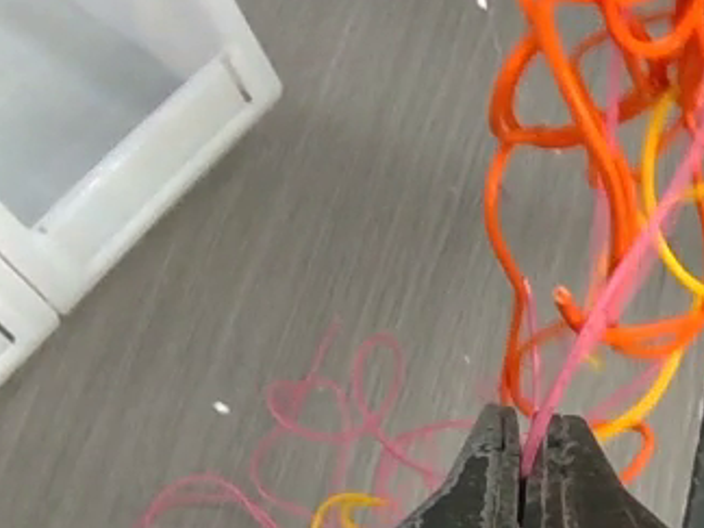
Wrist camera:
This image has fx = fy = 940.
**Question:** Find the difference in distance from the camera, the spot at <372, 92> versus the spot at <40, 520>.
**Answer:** About 3.2 in.

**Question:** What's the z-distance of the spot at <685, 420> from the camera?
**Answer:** Close to 15.2 in.

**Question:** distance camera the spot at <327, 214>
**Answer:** 15.8 in or so.

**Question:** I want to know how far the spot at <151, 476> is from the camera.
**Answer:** Roughly 13.9 in.

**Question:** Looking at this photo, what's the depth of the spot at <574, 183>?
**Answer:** 16.7 in.

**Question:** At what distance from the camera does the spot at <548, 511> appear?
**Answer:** That's 3.8 in.

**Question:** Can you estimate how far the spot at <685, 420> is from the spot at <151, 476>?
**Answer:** Close to 8.5 in.

